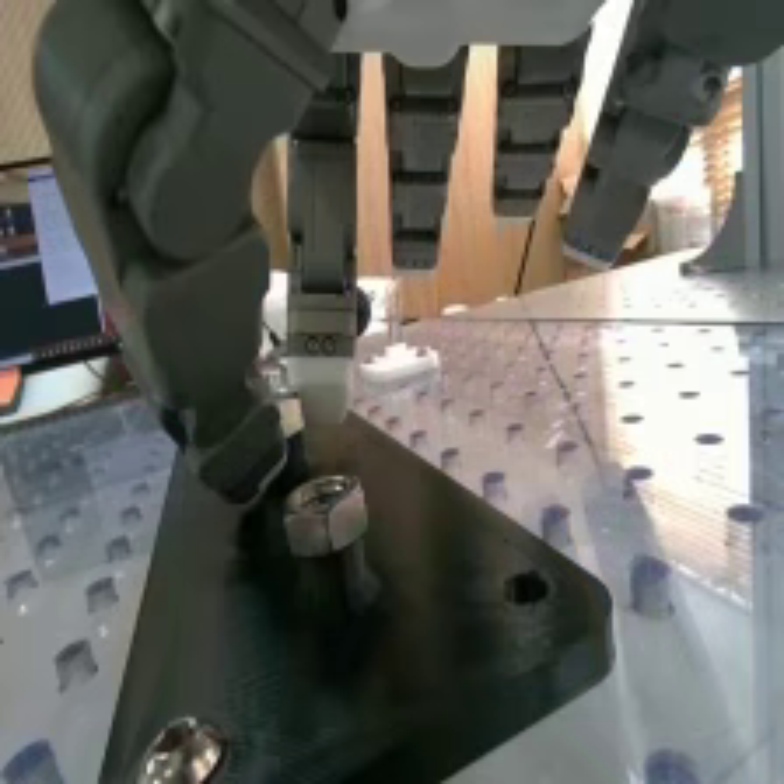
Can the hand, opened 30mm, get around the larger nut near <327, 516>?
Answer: yes
